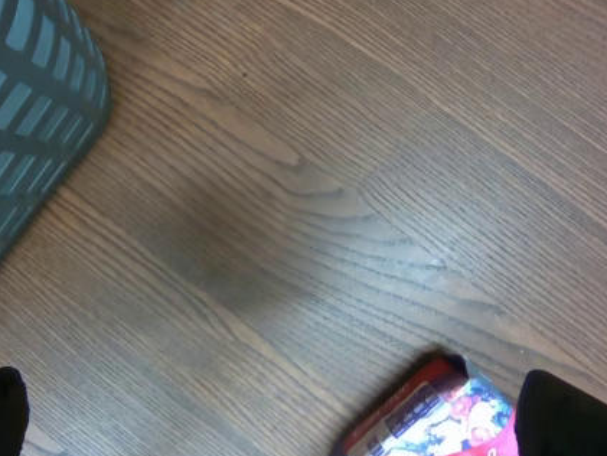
Could you figure out which of the point at (77, 107) and the point at (548, 450) is farther away?
Answer:
the point at (77, 107)
Can you tell how far the point at (266, 321) is from the camera? [inches] Round it.
Answer:
about 14in
If I'm looking through this camera, how far away is the point at (114, 68)? [inches] Round it.
Answer:
about 13in
So how far away from us is the point at (565, 100) in this picture? [inches] Round it.
Answer:
about 14in
How far into the scene is the point at (296, 432), counting from the camera? [inches] Round it.
Answer:
about 14in
Report the depth value at the point at (508, 90). [inches] Round it.
Answer:
about 14in
